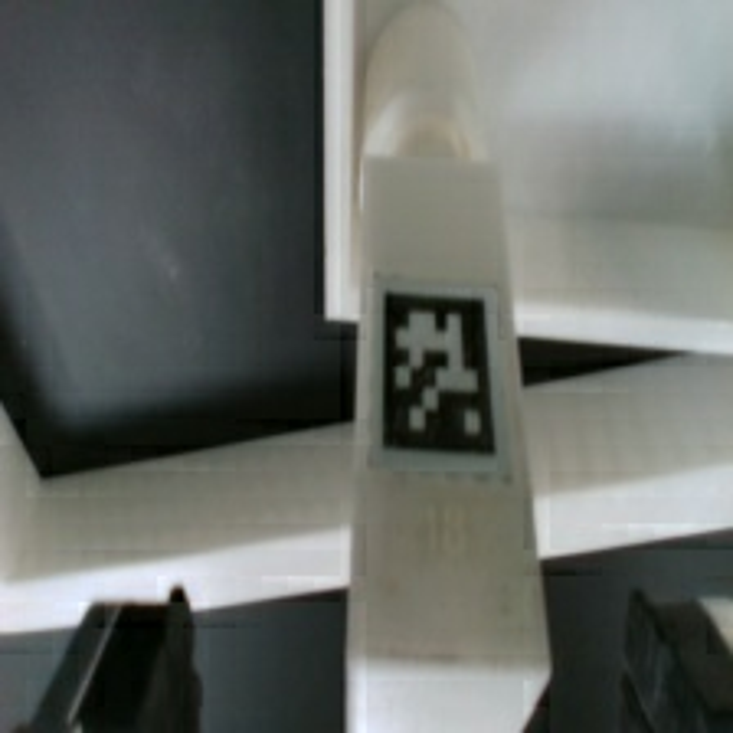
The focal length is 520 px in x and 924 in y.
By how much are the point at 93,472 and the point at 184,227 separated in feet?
0.309

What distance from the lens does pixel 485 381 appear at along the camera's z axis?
9.4cm

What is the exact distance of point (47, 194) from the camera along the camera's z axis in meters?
0.171

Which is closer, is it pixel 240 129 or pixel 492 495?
pixel 492 495

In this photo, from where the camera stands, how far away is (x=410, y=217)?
0.354 feet

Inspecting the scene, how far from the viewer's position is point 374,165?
113 millimetres

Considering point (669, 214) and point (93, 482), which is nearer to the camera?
point (669, 214)

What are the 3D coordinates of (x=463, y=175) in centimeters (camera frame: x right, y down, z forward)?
(2.0, -2.3, 11.3)

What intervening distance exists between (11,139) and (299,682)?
20.9 cm

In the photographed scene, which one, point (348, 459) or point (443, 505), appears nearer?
point (443, 505)

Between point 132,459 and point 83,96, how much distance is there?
98 millimetres

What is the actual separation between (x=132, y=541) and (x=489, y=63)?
169 mm

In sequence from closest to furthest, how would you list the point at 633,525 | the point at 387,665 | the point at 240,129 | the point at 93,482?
the point at 387,665
the point at 240,129
the point at 633,525
the point at 93,482

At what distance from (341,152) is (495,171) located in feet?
0.125

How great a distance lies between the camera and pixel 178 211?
17.3 centimetres

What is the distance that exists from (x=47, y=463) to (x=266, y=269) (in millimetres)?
122

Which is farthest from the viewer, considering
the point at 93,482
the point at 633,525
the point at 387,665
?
the point at 93,482

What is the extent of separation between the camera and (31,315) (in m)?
0.192

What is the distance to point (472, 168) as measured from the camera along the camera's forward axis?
113 mm

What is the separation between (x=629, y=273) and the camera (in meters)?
0.158

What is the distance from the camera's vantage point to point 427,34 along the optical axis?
0.445ft

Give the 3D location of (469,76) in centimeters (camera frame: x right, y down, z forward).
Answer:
(2.6, -4.2, 13.5)

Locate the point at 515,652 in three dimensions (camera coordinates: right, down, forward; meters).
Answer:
(0.021, 0.024, 0.076)
